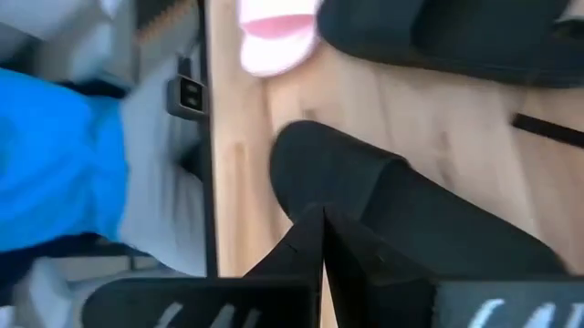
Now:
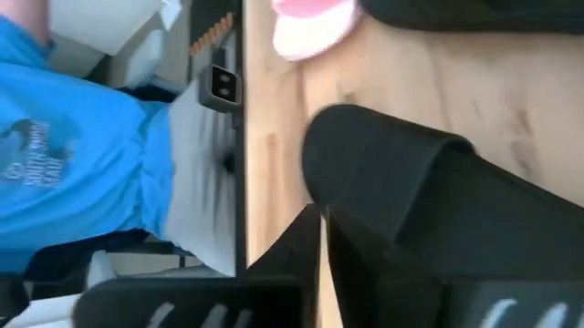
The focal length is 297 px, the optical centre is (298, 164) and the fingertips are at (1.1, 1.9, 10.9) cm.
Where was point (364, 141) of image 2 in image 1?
[326, 157]
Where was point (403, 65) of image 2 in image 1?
[355, 88]
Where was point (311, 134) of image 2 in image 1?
[278, 147]
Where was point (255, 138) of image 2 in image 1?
[222, 146]
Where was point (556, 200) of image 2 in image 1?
[478, 210]
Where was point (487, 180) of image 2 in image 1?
[425, 193]
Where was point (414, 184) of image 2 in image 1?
[368, 194]
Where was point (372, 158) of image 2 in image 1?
[333, 171]
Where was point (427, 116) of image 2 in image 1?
[374, 134]
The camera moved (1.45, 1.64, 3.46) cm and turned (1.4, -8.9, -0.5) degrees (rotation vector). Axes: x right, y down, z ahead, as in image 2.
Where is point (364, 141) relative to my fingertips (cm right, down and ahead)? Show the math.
Same point in image 1: (326, 157)
Lens distortion: small
With the camera's turn undone = (326, 157) rotated by (-1.4, 8.9, 0.5) degrees = (374, 165)
Parallax in y = 165 - 141 = 24 px
Pixels from centre = 165 - 164 = 1 px
Depth = (focal length · move down - pixels from centre · move ahead) / parallax = (297 · 1.64 - 1 · 3.46) / 24 = (487.08 - 3.46) / 24 = 483.62 / 24 = 20.2 cm
Right of the camera = (x - centre x) · depth / focal length = (364 - 298) · 20.2 / 297 = 4.5 cm
Down from the camera = (y - centre y) · depth / focal length = (141 - 164) · 20.2 / 297 = -1.6 cm
From the fingertips = (right, down, depth) - fingertips = (4.5, -1.6, 20.2) - (1.1, 1.9, 10.9) = (3.4, -3.5, 9.3) cm
If I closed now, would that point be between the fingertips? no
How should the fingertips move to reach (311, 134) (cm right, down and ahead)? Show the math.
Same point in image 1: (278, 147)
Lens distortion: small
With the camera's turn undone = (278, 147) rotated by (-1.4, 8.9, 0.5) degrees = (324, 154)
Parallax in y = 154 - 134 = 20 px
Pixels from centre = 154 - 164 = -10 px
Depth = (focal length · move down - pixels from centre · move ahead) / parallax = (297 · 1.64 - (-10) · 3.46) / 20 = (487.08 - (-34.6)) / 20 = 521.68 / 20 = 26.1 cm
Right of the camera = (x - centre x) · depth / focal length = (311 - 298) · 26.1 / 297 = 1.1 cm
Down from the camera = (y - centre y) · depth / focal length = (134 - 164) · 26.1 / 297 = -2.6 cm
From the fingertips = (right, down, depth) - fingertips = (1.1, -2.6, 26.1) - (1.1, 1.9, 10.9) = (0.0, -4.5, 15.2) cm
If I closed now, would that point be between the fingertips? no
